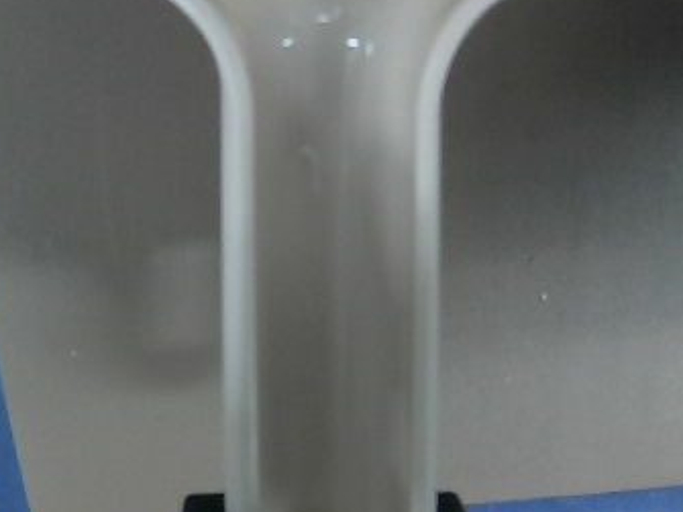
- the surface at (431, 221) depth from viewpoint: 15.2cm.
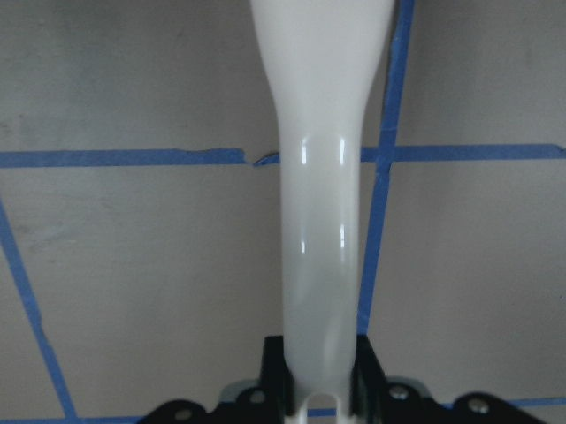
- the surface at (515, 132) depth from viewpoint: 24.1cm.
